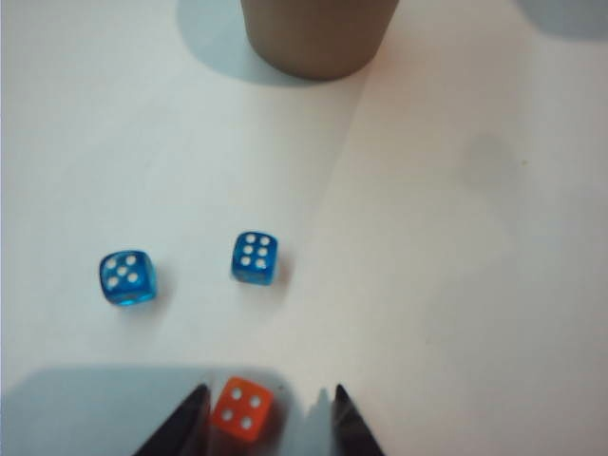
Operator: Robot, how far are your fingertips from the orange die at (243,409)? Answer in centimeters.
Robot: ~1.1 centimeters
